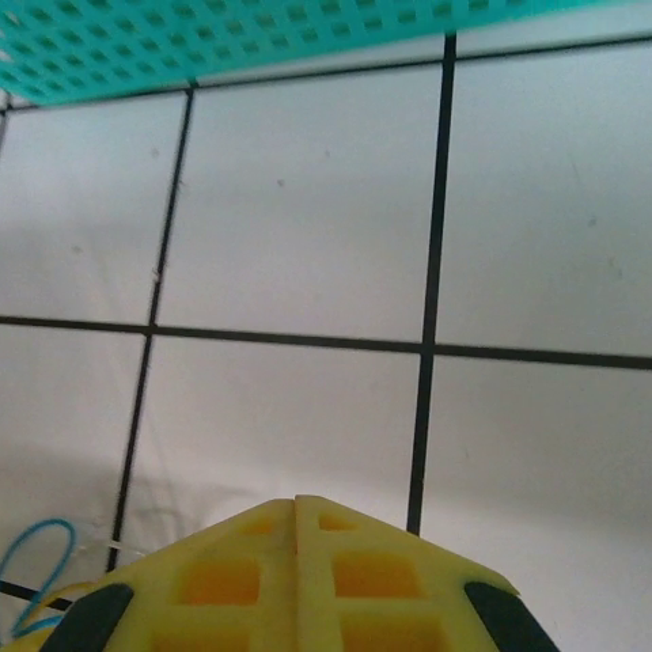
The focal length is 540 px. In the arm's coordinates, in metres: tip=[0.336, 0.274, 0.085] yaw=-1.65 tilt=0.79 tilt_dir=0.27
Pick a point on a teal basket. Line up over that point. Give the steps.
Teal basket: at (52, 50)
Spot straight below the gripper: (373, 508)
Error right in the picture ~ -0.093 m
Error up in the picture ~ 0.152 m
Picture right, in the arm's axes = (cos(yaw), sin(yaw)) = (cos(-1.65), sin(-1.65)) = (-0.079, -0.997)
Picture up, in the arm's axes = (-sin(yaw), cos(yaw)) = (0.997, -0.079)
Move = error right * picture right + error up * picture up = -0.093 * (-0.079, -0.997) + 0.152 * (0.997, -0.079) = (0.159, 0.081) m
Goal = tip + move = (0.336, 0.274) + (0.159, 0.081) = (0.495, 0.355) m
Distance to move = sqrt(0.159**2 + 0.081**2) = 0.178 m
Already lined up (within 0.02 m)? 0.178 >= 0.02, so no
